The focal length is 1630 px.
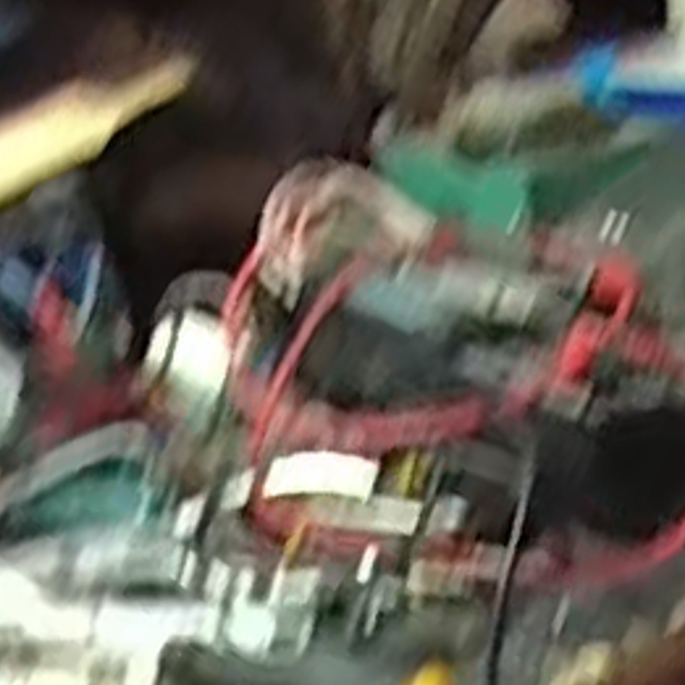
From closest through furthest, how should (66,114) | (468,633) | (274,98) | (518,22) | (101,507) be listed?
(468,633) < (101,507) < (66,114) < (274,98) < (518,22)

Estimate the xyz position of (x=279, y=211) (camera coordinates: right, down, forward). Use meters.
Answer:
(-0.029, -0.061, 0.767)

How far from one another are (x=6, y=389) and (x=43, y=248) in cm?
7.9

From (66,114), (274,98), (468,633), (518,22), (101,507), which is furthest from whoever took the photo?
(518,22)

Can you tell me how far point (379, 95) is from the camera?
865 millimetres

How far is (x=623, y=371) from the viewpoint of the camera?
0.550 meters

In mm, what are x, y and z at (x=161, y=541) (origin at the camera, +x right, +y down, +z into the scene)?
(-64, 70, 576)

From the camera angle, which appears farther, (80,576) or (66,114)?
(66,114)

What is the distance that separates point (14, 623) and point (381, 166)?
34.3 cm

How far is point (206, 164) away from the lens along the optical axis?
0.844m

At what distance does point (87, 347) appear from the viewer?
26.07 inches

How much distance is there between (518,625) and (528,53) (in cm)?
51.4

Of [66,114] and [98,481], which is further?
[66,114]

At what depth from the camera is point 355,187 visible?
2.583ft

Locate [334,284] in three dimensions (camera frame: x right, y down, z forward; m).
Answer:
(-0.003, -0.022, 0.634)

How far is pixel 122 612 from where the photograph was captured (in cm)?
54.8

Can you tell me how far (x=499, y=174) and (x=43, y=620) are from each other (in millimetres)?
307

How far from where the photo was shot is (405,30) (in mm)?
856

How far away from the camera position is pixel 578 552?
1.878 feet

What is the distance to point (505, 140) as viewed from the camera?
0.741 metres

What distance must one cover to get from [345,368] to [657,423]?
0.130 metres

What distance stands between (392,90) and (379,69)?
0.078ft

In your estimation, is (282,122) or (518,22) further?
(518,22)
